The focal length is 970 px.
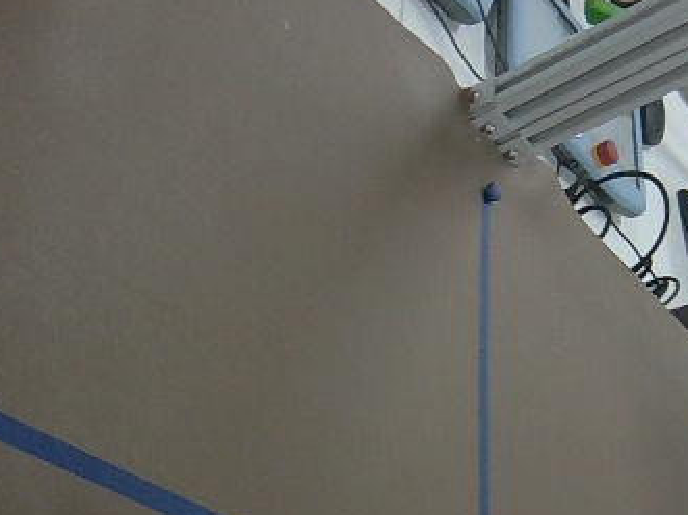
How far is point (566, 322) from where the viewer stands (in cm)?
74.1

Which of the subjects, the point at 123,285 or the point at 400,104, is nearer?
the point at 123,285

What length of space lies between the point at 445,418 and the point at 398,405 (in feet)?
0.15

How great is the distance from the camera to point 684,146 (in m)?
1.53

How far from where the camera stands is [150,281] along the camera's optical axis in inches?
16.65

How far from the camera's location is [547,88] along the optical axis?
0.69 meters

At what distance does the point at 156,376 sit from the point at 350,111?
25.4cm

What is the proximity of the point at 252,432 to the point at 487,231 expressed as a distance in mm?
306

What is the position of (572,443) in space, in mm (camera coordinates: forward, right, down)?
(683, 164, 133)

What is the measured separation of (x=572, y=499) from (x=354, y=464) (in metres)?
0.24

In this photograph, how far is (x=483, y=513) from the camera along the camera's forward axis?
56.1cm

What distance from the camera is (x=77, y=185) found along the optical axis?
410mm

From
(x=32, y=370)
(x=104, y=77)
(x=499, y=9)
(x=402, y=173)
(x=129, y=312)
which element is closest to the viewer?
(x=32, y=370)

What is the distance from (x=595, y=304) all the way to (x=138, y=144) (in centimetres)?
47.0

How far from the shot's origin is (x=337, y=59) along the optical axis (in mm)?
609

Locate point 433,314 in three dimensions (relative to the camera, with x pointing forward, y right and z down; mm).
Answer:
(594, 55, 35)

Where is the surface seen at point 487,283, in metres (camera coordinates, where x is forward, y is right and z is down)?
(0.663, 0.098, 0.018)

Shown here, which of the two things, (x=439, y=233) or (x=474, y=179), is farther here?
(x=474, y=179)

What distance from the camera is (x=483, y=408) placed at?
602 millimetres

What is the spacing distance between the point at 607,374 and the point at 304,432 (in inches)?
15.17

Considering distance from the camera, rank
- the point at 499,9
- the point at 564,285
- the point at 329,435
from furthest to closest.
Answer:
the point at 499,9 → the point at 564,285 → the point at 329,435

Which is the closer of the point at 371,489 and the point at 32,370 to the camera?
the point at 32,370

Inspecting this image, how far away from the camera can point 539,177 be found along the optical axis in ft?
2.60
